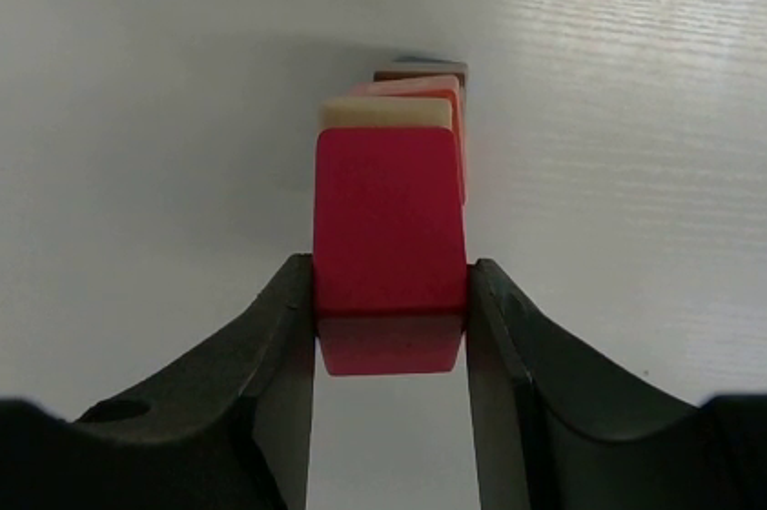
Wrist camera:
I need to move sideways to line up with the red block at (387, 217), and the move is 0.1 centimeters left.
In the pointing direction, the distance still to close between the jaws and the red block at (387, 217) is 0.5 centimeters.
